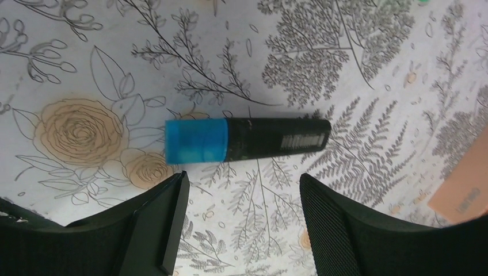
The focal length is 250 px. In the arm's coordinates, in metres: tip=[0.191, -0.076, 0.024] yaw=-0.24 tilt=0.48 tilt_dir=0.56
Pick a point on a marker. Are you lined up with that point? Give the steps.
Marker: at (231, 139)
Where the gripper would land: (233, 157)
Gap right in the image ~ -0.007 m
Gap up in the image ~ 0.023 m
Image right, in the arm's axes = (cos(yaw), sin(yaw)) = (cos(-0.24), sin(-0.24)) = (0.971, -0.238)
Image up, in the arm's axes = (-sin(yaw), cos(yaw)) = (0.238, 0.971)
Move = gap right * image right + gap up * image up = -0.007 * (0.971, -0.238) + 0.023 * (0.238, 0.971) = (-0.001, 0.024) m
Goal = tip + move = (0.191, -0.076) + (-0.001, 0.024) = (0.190, -0.052) m
Length of the move = sqrt((-0.001)**2 + 0.024**2) = 0.024 m
Lined up (within 0.02 m)? 0.024 >= 0.02, so no
